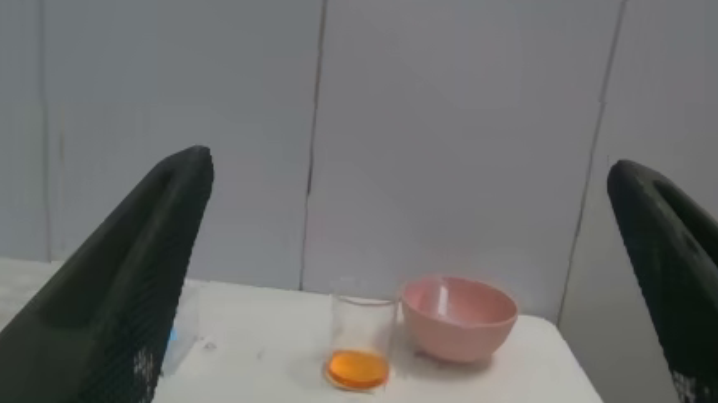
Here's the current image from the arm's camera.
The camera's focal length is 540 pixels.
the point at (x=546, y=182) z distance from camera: 77.5 cm.
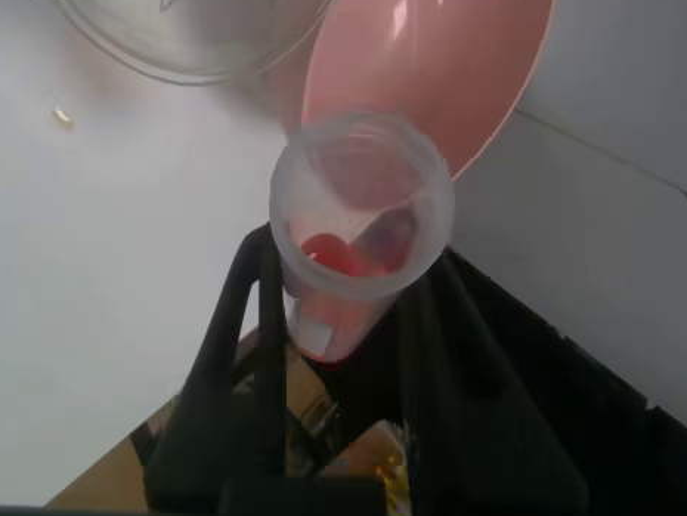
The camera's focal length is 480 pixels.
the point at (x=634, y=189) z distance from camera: 39.0 cm.
